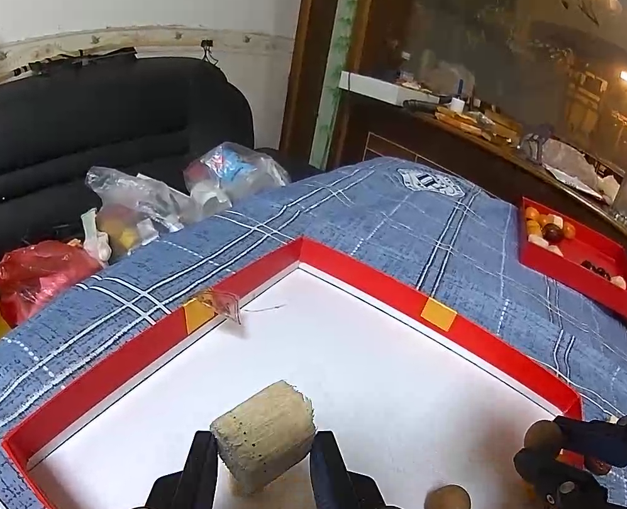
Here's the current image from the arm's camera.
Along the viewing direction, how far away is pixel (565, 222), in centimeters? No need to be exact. About 61 centimeters from the camera.
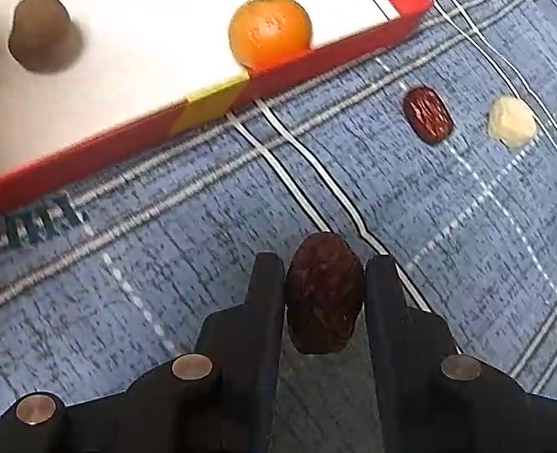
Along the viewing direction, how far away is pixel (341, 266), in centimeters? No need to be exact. About 12 centimeters from the camera.
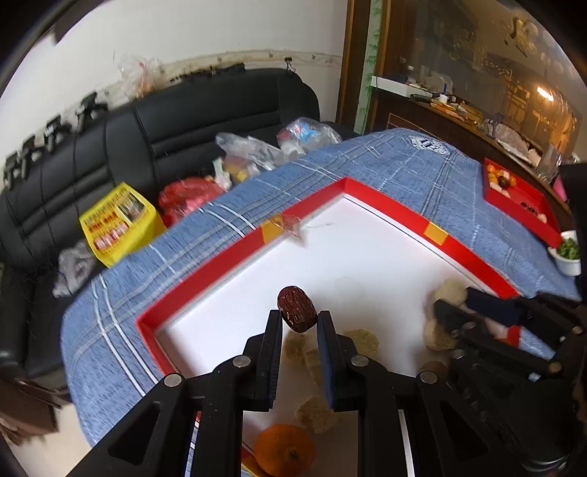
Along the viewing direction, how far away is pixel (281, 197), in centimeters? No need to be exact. About 25 centimeters from the camera.
